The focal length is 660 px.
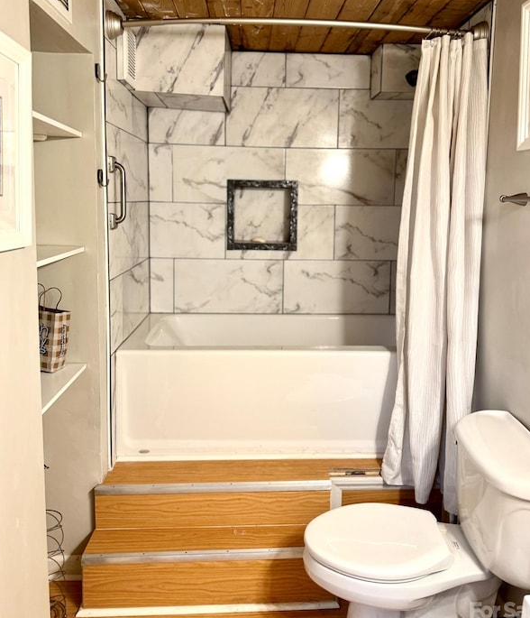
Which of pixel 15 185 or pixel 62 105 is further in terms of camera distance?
pixel 62 105

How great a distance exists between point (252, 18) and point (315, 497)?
1921mm

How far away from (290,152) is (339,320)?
3.24ft

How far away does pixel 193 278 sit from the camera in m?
3.77

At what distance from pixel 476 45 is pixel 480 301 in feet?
3.25

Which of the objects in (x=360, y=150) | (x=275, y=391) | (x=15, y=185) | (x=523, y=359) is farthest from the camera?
(x=360, y=150)

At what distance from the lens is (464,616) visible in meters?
2.24

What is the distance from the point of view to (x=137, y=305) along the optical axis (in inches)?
131

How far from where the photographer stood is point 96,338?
8.28 feet

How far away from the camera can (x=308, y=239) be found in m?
3.76

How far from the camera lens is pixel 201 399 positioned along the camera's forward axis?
280 cm

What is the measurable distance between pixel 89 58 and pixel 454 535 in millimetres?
2121

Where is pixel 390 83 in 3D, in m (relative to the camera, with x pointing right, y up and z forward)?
(0.64, 1.15, 3.38)

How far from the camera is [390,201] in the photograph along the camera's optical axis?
3.74 meters

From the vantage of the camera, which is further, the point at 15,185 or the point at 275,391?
the point at 275,391

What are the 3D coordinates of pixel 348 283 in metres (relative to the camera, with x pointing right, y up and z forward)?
(0.48, 0.15, 3.80)

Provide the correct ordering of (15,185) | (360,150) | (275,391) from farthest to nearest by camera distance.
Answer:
(360,150)
(275,391)
(15,185)

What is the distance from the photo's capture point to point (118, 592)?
2506mm

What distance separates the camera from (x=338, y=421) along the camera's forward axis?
2.87 metres

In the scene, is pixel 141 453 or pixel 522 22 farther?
pixel 141 453

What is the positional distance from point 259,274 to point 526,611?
2.62 metres

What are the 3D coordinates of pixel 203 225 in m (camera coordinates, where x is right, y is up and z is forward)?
(-0.35, 0.47, 3.74)

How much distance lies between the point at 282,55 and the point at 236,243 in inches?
41.4
